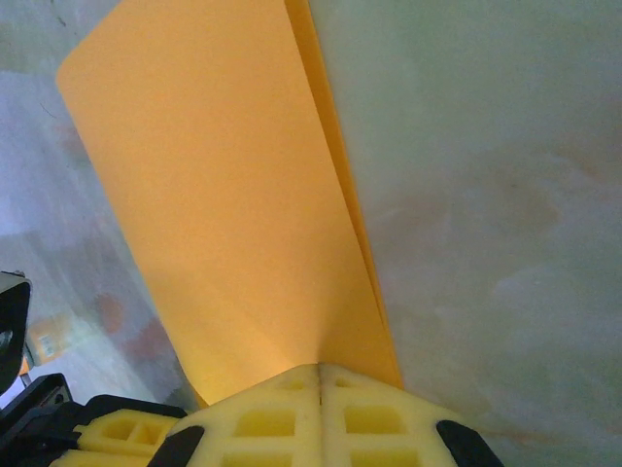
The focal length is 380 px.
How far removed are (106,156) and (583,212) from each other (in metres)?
0.142

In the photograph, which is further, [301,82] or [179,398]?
[179,398]

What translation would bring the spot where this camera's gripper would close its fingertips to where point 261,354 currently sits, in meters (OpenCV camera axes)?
(-0.017, -0.002, 0.016)

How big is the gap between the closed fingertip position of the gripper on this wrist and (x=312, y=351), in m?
0.008

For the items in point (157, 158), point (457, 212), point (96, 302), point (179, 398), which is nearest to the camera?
point (457, 212)

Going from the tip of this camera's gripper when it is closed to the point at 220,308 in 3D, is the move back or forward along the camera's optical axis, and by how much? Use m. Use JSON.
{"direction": "forward", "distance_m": 0.024}

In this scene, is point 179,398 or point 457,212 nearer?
point 457,212

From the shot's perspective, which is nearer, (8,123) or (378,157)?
(378,157)

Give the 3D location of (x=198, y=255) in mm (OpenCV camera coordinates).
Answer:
(-35, 6, 115)

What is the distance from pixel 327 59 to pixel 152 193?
0.079 m

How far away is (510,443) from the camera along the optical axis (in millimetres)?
66

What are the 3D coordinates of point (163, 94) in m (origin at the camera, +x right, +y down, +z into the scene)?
(-0.040, -0.037, 0.101)

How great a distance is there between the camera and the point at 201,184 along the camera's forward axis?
0.102 meters

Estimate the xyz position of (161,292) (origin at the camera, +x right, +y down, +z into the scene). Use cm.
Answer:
(-5.7, 2.2, 14.2)

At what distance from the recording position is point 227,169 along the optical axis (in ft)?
0.305

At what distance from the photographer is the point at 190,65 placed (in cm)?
9.0

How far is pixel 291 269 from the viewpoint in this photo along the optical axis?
0.292ft

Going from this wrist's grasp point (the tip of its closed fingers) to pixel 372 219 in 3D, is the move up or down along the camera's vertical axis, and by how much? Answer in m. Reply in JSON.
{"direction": "up", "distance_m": 0.039}

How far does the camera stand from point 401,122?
6.2 centimetres

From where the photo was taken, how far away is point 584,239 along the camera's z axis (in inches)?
1.97

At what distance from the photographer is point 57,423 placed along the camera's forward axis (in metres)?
0.139

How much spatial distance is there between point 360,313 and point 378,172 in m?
0.030

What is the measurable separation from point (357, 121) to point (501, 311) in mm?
40

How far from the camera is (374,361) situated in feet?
0.267

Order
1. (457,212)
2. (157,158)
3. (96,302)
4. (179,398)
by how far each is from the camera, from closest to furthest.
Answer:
1. (457,212)
2. (157,158)
3. (179,398)
4. (96,302)

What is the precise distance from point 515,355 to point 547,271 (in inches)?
0.63
